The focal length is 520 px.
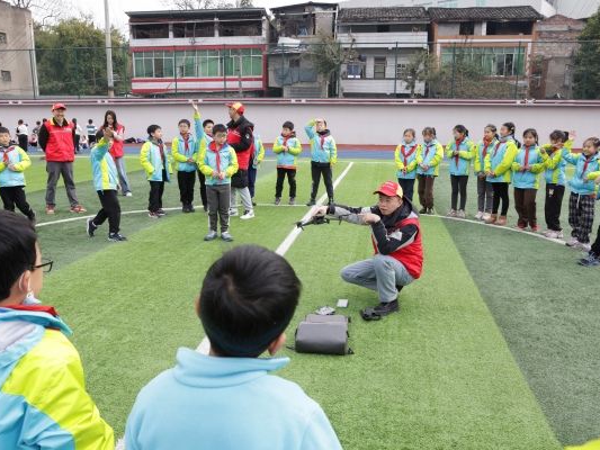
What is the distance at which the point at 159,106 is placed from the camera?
1183 inches

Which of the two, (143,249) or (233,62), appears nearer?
(143,249)

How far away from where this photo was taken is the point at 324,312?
568 centimetres

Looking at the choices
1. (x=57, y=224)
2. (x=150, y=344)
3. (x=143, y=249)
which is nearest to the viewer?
(x=150, y=344)

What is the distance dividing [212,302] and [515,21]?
5076 centimetres

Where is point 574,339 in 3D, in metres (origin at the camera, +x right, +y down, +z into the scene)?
(2.79, 1.16, 5.36)

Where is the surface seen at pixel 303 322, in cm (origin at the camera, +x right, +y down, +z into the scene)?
(3, 95, 510)

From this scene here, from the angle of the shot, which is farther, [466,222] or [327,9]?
[327,9]

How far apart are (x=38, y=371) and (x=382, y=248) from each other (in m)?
4.39

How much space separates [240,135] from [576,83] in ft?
80.0

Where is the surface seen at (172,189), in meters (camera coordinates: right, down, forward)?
(-3.74, -1.04, 15.27)

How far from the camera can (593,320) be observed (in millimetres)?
5865

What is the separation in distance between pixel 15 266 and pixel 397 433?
2794 mm

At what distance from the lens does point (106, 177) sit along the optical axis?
28.5 ft

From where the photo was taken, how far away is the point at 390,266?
19.1 ft

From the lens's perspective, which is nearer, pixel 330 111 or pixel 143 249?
pixel 143 249

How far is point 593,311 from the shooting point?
615cm

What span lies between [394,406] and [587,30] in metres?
42.1

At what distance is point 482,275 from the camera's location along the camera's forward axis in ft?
24.8

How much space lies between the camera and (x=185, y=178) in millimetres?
11544

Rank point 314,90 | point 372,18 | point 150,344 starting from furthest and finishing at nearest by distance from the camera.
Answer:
point 372,18 > point 314,90 > point 150,344

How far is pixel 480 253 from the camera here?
28.8ft

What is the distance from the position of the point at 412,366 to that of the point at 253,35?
4780 cm
